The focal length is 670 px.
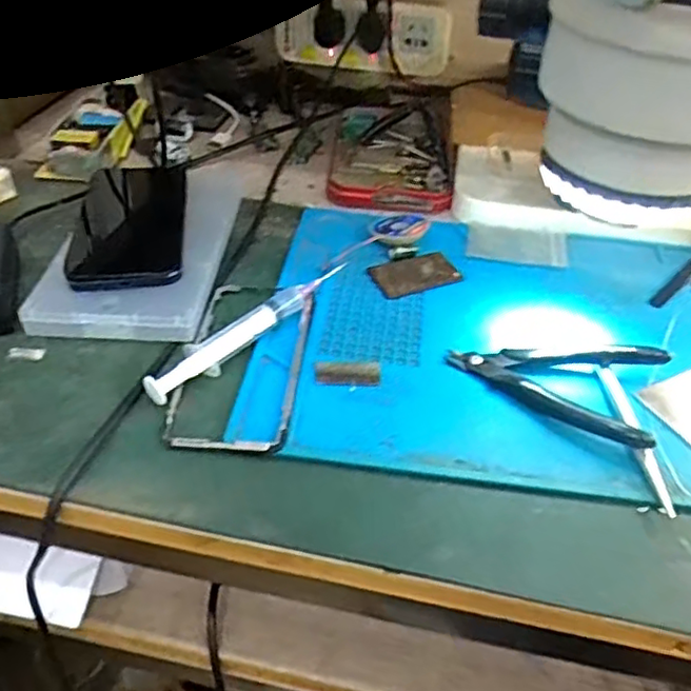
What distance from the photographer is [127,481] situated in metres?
0.333

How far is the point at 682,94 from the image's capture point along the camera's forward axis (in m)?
0.268

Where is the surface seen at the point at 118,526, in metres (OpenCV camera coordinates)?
(-0.111, 0.088, 0.326)

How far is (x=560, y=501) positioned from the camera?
333 millimetres

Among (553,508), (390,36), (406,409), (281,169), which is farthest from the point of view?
(390,36)

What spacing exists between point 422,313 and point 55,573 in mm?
278

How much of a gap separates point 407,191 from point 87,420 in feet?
1.039

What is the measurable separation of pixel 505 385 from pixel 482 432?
35mm

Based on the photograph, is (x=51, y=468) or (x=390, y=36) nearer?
(x=51, y=468)

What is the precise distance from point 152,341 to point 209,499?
0.125m

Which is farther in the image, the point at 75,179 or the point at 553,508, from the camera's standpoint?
the point at 75,179

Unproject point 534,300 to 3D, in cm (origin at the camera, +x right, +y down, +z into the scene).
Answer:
(13.1, -3.1, 46.0)

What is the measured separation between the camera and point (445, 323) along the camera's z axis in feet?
1.416

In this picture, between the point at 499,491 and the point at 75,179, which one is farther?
the point at 75,179

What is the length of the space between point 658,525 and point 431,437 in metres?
0.119

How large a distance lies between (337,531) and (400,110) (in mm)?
450

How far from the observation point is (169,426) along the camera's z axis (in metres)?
0.358

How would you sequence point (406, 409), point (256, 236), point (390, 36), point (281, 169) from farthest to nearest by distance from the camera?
point (390, 36) → point (281, 169) → point (256, 236) → point (406, 409)

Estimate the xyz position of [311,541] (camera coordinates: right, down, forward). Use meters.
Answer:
(-0.016, 0.093, 0.313)

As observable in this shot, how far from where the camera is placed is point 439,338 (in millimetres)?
420

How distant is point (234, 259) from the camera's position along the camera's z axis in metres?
0.479

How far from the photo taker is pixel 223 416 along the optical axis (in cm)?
36.3

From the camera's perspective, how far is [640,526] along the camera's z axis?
12.83 inches
